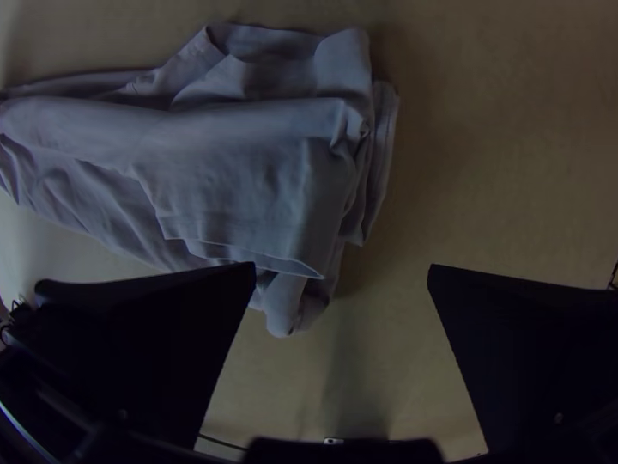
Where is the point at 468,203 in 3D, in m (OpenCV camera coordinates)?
(0.127, -0.021, 0.211)

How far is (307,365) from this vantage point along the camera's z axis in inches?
11.52

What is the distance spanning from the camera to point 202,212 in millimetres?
199

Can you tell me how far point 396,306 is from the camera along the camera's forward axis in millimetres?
253

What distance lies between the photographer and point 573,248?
0.21 metres

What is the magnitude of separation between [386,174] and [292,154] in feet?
0.21

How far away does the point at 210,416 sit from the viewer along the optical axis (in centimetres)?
37.0

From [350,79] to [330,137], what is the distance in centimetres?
3.9

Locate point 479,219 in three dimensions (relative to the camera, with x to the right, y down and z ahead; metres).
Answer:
(0.140, -0.007, 0.215)

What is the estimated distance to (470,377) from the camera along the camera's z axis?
0.247 feet

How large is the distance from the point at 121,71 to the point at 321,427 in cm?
47.2

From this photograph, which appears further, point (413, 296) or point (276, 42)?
point (413, 296)

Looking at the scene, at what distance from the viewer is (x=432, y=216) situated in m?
0.22

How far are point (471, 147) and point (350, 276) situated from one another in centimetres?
14.5

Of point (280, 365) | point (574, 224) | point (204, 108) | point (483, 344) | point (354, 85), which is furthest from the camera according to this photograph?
point (280, 365)

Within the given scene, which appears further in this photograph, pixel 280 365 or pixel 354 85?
pixel 280 365

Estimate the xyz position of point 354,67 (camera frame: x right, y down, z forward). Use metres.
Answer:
(0.026, -0.100, 0.159)

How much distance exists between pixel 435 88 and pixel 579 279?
10.54 inches

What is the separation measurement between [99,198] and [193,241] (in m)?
0.14

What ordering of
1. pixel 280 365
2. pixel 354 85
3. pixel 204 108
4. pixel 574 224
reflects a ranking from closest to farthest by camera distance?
pixel 354 85 → pixel 204 108 → pixel 574 224 → pixel 280 365

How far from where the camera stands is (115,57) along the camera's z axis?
0.20m

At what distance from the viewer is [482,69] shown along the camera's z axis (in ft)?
0.56
